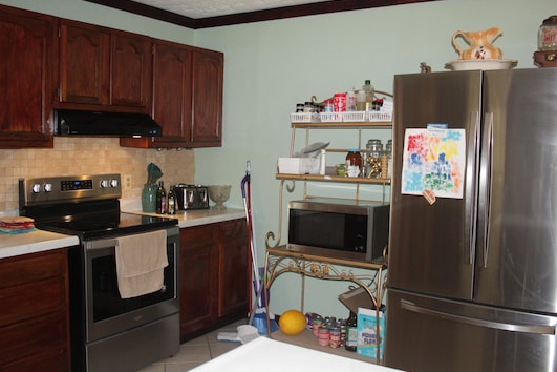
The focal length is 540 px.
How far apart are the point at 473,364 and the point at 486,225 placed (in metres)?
0.71

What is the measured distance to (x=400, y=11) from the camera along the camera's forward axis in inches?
144

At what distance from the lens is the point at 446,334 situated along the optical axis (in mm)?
2815

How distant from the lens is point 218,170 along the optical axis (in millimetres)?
4565

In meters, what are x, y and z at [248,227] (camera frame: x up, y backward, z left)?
(-0.33, -4.23, 0.24)

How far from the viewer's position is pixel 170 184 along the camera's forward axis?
447 centimetres

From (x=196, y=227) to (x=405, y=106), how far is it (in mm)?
1739

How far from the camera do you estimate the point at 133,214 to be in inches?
152

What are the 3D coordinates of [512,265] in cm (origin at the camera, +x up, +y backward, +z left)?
(-38, -263, -113)

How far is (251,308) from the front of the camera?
4.35 meters

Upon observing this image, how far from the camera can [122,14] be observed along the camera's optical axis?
3.95 metres

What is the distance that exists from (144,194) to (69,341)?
52.3 inches

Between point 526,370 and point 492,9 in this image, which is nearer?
point 526,370

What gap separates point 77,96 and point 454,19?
2438 millimetres

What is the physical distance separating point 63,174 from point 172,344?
4.45ft

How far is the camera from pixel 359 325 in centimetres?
339

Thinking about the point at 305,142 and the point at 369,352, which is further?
the point at 305,142

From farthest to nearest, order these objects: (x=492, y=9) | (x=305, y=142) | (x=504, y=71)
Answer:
(x=305, y=142) → (x=492, y=9) → (x=504, y=71)

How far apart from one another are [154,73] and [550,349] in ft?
9.64

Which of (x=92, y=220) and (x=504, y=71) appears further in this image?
(x=92, y=220)

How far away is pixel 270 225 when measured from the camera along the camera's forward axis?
4318mm

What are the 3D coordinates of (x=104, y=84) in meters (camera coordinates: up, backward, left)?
(0.66, -3.47, 1.13)

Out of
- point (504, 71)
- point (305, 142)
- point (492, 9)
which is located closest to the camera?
point (504, 71)
